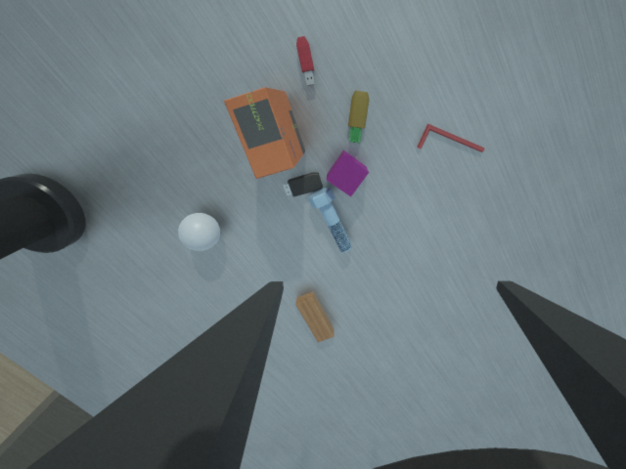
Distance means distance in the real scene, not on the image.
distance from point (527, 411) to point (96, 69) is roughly 74.6 cm
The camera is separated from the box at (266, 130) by 24.1 cm.
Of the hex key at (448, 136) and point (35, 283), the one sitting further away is point (35, 283).
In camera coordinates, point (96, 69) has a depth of 32.6 cm.
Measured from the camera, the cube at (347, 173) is 30.9 cm away.
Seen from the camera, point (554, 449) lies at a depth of 50.2 cm.
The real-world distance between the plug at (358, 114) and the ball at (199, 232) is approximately 20.8 cm.
